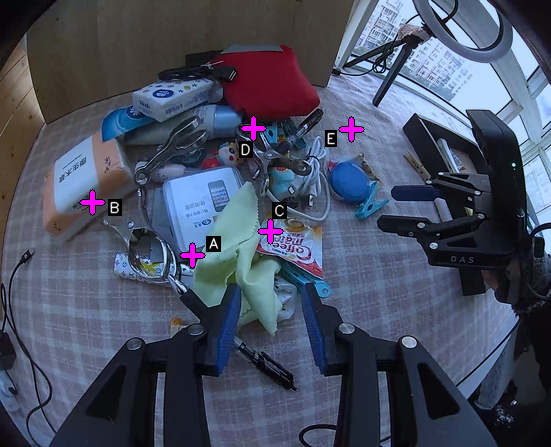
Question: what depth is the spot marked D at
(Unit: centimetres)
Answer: about 18.4 cm

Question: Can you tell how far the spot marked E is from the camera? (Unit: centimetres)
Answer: about 27.2 cm

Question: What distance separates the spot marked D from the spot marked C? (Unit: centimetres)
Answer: about 10.0 cm

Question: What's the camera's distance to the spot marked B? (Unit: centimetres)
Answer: about 14.4 cm

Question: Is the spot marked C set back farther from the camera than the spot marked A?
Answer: yes

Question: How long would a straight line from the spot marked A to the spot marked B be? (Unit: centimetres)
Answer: about 11.8 cm

